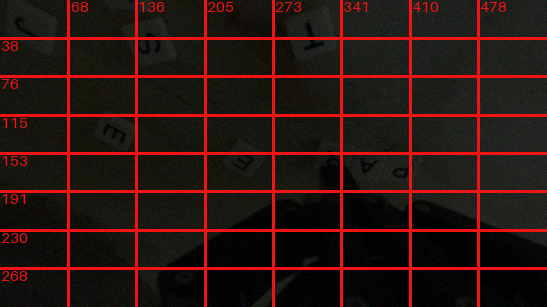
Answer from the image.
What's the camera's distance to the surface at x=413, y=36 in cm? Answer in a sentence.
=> That's 13.7 cm.
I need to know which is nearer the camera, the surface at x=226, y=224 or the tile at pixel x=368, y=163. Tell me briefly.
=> Should be the tile at pixel x=368, y=163.
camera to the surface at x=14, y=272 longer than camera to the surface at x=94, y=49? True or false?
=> true
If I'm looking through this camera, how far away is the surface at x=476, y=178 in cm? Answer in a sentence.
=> Its depth is about 17.8 cm.
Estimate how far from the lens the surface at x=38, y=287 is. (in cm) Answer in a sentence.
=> The camera is 26.3 cm from the surface at x=38, y=287.
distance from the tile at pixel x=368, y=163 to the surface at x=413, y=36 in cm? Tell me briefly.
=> Around 6.9 cm, point to point.
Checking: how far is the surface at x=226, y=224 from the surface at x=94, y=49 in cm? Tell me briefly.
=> About 12.8 cm, straight-line.
